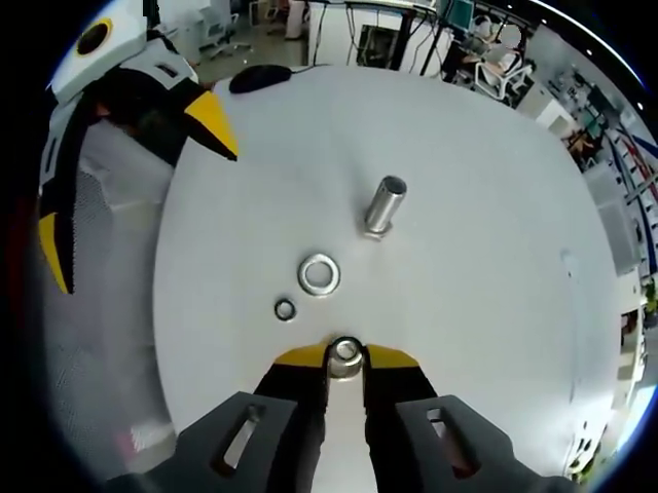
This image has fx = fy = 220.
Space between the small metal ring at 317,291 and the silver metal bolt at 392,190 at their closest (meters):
0.036
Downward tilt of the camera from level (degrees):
69
